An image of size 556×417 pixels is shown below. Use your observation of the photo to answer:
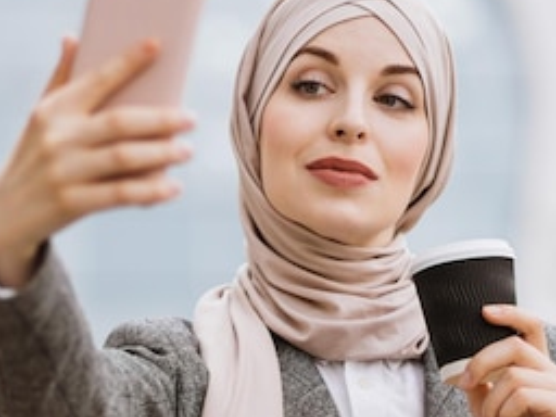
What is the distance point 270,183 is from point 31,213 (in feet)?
1.87

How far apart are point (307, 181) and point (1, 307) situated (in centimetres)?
54

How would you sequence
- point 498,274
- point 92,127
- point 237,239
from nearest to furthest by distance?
point 92,127
point 498,274
point 237,239

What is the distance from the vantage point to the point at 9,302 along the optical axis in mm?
1917

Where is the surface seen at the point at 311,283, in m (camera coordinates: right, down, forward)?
(0.04, 0.08, 2.40)

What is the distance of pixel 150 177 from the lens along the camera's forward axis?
6.10 feet

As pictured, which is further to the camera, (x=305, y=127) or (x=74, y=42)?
(x=305, y=127)

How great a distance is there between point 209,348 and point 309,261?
141 millimetres

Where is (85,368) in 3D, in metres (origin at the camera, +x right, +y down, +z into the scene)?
(-0.17, 0.14, 2.03)

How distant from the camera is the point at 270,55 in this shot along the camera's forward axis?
2.43 meters

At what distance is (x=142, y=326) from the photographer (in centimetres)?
238

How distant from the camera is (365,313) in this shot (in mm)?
2407

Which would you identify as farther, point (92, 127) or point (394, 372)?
point (394, 372)

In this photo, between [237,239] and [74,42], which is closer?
[74,42]

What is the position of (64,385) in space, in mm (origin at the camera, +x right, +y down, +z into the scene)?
(-190, 157, 2011)

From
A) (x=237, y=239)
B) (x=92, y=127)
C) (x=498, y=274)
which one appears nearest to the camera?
(x=92, y=127)

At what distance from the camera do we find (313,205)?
2.37 metres

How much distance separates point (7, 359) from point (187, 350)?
0.43m

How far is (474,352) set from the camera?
2.23m

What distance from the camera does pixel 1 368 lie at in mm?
1967

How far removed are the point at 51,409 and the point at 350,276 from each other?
489mm

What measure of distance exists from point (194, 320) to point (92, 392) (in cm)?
42

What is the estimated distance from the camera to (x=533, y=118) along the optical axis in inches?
787
